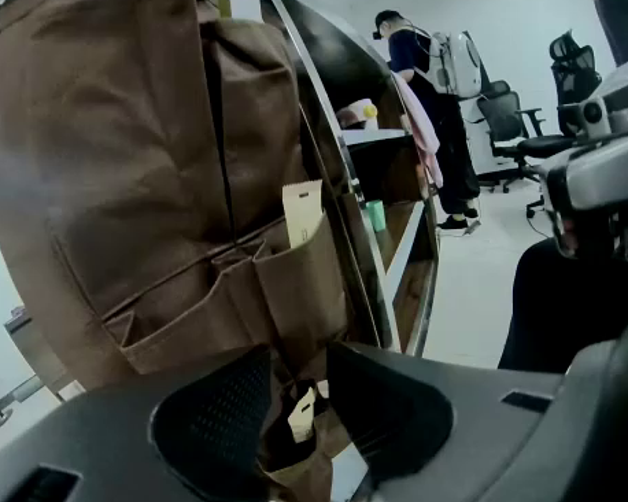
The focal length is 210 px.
Given pixel <266, 307> and pixel <357, 72>, return the one farther from the camera.
Pixel <357, 72> is deeper.
Out of pixel <232, 290> and pixel <202, 327>, which is closer in?
Pretty sure it's pixel <202, 327>.
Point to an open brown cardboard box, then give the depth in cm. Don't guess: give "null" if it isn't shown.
null
